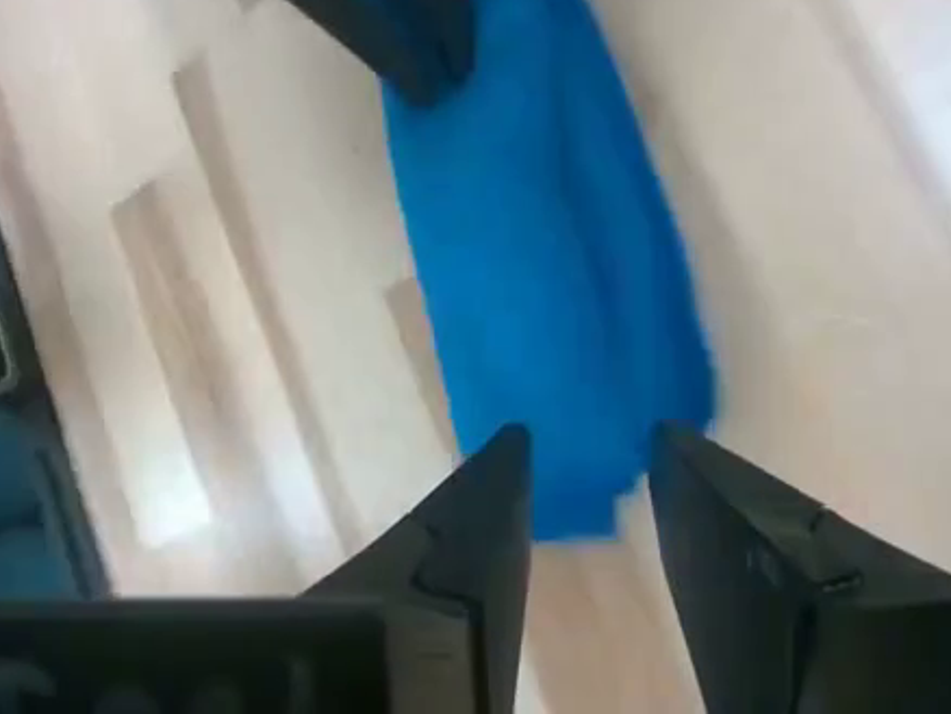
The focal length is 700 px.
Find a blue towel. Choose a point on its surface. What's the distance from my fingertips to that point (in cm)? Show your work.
Where the fingertips would meet: pixel (586, 445), depth ~ 10.9 cm
Blue towel: pixel (548, 248), depth ~ 15.8 cm
Forward = object depth - fingertip depth = 15.8 - 10.9 = 4.9 cm
Right of the fingertips ~ -0.4 cm
Down from the fingertips ~ -3.6 cm
Straight-line distance = sqrt(forward**2 + right**2 + down**2) = sqrt(4.9**2 + (-0.4)**2 + (-3.6)**2) = 6.1 cm
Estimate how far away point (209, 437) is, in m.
0.228
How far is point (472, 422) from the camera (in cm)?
16.5
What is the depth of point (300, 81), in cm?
20.7
